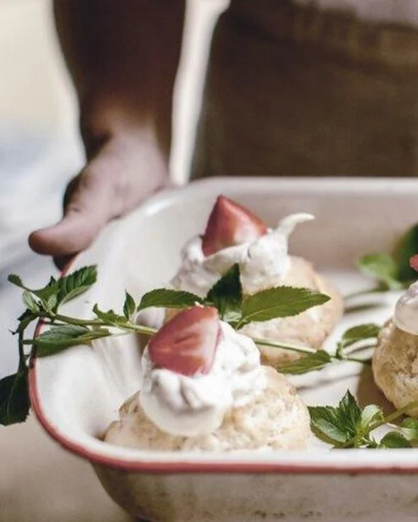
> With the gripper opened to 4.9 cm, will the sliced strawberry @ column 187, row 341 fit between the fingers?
Yes
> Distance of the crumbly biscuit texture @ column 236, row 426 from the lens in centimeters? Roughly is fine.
About 55 cm
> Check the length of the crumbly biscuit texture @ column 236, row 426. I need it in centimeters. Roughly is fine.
About 7 cm
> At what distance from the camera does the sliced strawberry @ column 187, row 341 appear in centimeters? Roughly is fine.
About 55 cm
